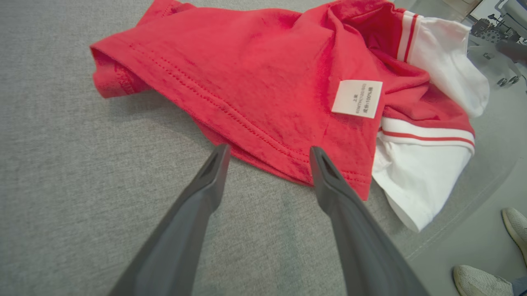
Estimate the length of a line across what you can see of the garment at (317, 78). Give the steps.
Real size ≈ 30.1 cm
Edge pixels: (147, 11), (473, 141)
Size in the image = √((473 − 147)² + (141 − 11)²) = 351 px
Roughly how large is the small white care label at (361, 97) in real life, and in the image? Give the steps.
Real size ≈ 2.8 cm
Edge pixels: (337, 93), (378, 100)
Size in the image = √((378 − 337)² + (100 − 93)²) = 42 px
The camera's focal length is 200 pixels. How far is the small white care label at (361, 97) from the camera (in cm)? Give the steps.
Distance = focal length × real size ÷ size in the image = 200 × 2.8 ÷ 42 = 13.3 cm
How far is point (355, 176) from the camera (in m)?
0.135
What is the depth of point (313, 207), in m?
0.138
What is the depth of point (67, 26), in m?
0.147
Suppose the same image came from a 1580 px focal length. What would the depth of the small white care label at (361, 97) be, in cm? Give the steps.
Distance = focal length × real size ÷ size in the image = 1580 × 2.8 ÷ 42 = 105.3 cm
